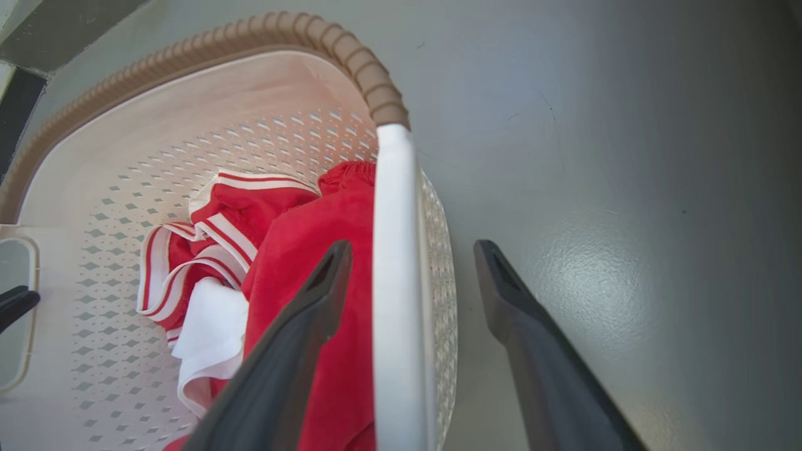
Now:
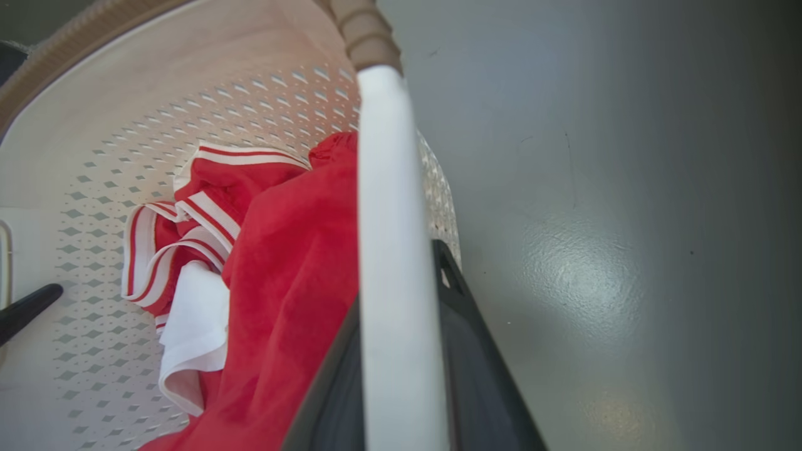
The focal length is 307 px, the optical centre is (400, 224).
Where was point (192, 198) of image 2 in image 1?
[210, 219]
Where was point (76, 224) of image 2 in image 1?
[98, 243]
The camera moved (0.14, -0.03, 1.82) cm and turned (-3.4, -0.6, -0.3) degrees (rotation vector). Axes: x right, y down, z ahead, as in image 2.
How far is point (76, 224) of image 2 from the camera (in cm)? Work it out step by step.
In image 1: (98, 243)
Lens distortion: too large to triangulate
Depth ≈ 19.3 cm
